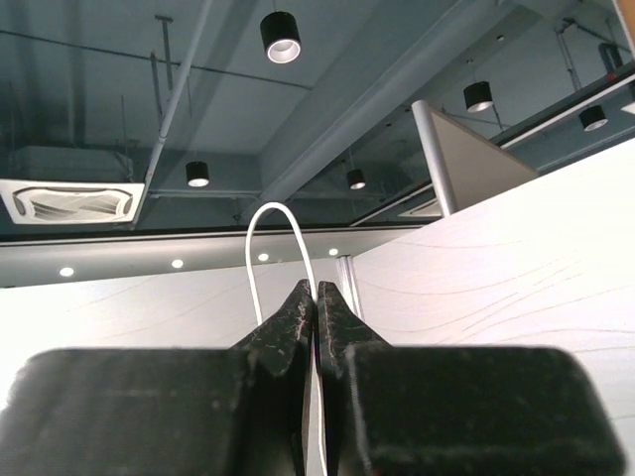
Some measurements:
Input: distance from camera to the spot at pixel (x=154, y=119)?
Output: 3.73 m.
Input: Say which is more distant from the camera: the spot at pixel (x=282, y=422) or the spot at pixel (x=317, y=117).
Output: The spot at pixel (x=317, y=117).
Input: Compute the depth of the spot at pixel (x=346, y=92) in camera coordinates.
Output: 3.26 m.
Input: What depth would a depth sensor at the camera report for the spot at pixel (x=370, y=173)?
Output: 5.48 m.
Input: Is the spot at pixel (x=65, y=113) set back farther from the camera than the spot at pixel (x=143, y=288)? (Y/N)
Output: Y.
